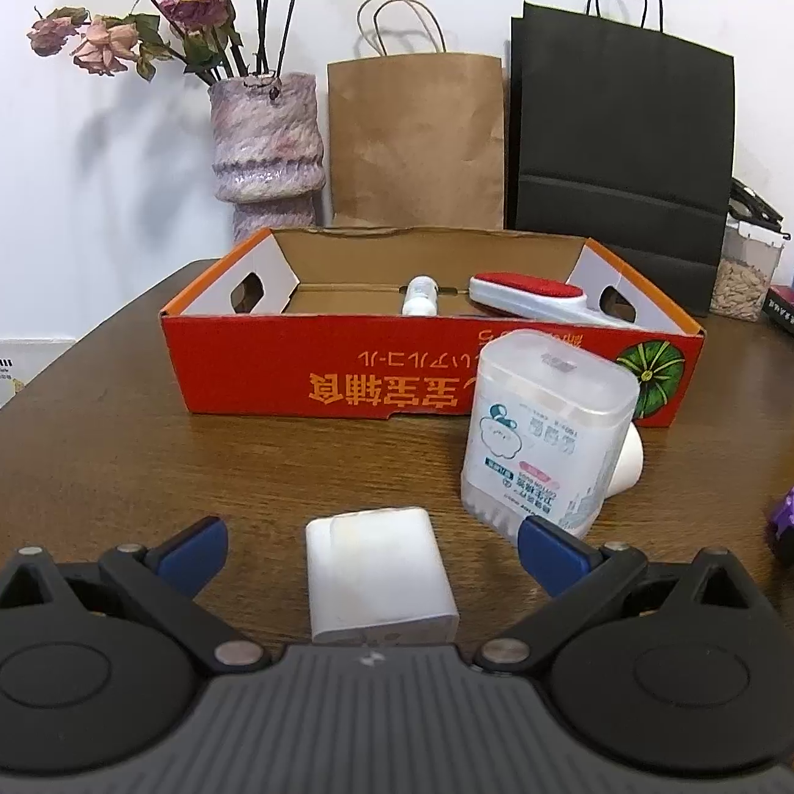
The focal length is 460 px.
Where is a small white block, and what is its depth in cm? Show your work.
Position in the image: (377, 577)
Edges: (308, 581), (446, 574)
Span in the image = √((446 - 308)² + (581 - 574)²) = 138 px
Real span ≈ 4.9 cm
Distance = focal length · real span / span in the image = 460 · 4.9 / 138 = 16.3 cm
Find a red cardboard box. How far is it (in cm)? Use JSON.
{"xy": [292, 326], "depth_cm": 23.7}
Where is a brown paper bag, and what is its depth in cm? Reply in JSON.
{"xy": [415, 125], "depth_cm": 43.5}
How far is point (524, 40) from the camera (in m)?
0.328
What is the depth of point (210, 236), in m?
0.614
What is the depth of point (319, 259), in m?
0.443
